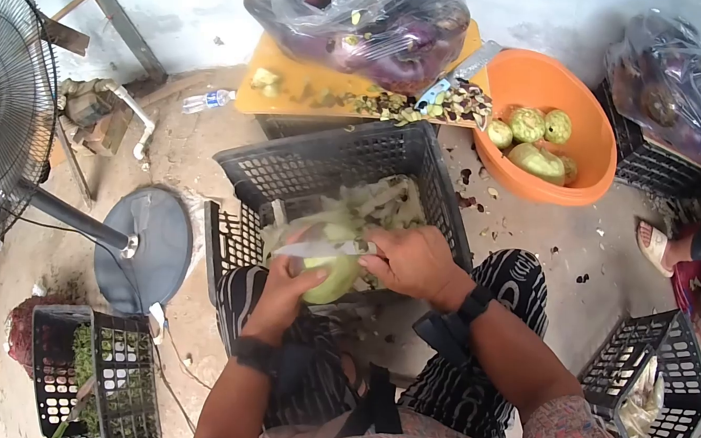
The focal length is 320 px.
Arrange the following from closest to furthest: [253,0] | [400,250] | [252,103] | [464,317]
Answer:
1. [464,317]
2. [400,250]
3. [253,0]
4. [252,103]

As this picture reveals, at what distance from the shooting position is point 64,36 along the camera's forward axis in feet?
2.09

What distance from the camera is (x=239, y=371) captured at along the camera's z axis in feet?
1.11

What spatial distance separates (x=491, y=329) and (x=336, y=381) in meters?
0.23

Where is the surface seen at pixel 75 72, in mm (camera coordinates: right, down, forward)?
(-1380, -757, 1051)

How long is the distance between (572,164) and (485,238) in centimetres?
38.4

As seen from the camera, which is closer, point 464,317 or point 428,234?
point 464,317

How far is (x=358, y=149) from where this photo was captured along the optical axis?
0.71 meters

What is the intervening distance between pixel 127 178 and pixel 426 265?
1.13 meters

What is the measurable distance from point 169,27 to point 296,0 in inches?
33.27

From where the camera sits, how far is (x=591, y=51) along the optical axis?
29.96 inches

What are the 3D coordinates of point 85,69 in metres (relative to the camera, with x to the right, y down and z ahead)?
(-1.280, -0.743, 1.044)

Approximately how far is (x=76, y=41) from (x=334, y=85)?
1006mm

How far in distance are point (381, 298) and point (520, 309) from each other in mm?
457

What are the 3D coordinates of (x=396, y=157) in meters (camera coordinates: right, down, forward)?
(0.115, -0.151, 0.780)

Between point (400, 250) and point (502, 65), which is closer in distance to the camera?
point (400, 250)

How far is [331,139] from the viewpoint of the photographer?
2.174 feet

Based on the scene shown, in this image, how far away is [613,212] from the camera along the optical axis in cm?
82.2

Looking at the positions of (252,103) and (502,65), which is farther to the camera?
(502,65)

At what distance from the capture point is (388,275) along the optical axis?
14.72 inches

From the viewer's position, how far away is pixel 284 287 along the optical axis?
0.37m

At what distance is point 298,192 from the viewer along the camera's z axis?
0.87 m

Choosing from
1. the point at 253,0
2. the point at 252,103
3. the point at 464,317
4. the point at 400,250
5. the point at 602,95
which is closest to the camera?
the point at 464,317
